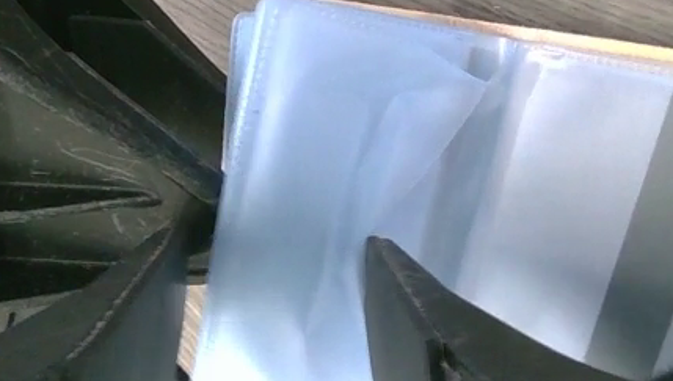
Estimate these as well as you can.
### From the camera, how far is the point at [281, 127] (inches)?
5.3

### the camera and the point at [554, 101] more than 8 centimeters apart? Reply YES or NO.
YES

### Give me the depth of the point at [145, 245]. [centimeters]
13.3

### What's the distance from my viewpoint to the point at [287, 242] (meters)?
0.143

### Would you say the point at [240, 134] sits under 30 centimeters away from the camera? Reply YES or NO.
YES

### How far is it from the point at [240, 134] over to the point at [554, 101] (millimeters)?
75

